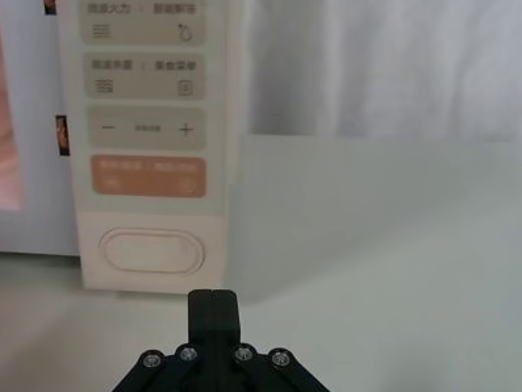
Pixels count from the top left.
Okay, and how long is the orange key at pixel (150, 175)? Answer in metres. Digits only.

0.059

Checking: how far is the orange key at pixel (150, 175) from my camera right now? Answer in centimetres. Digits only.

26.6

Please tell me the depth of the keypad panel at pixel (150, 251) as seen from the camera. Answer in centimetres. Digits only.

28.4

